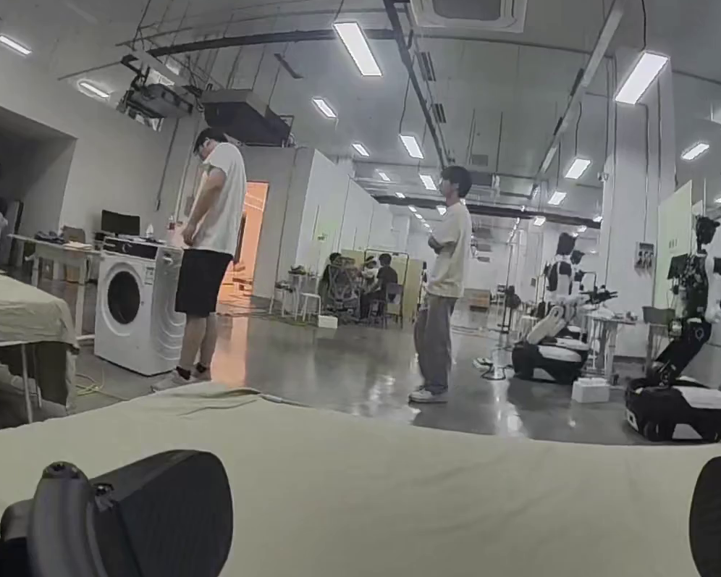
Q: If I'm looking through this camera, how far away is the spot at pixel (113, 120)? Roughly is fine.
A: Somewhere near 619 cm.
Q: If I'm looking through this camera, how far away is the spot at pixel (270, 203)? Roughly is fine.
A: Somewhere near 775 cm.
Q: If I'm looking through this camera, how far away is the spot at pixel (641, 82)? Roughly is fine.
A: Somewhere near 347 cm.
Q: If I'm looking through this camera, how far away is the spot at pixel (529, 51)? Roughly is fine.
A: Somewhere near 595 cm.
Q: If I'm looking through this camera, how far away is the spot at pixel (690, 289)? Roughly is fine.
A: Somewhere near 208 cm.
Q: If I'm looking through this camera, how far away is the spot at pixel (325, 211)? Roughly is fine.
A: Somewhere near 812 cm.
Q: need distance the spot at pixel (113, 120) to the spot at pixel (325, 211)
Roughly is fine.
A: approx 445 cm
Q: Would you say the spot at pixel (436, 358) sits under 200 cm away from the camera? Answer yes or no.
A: no
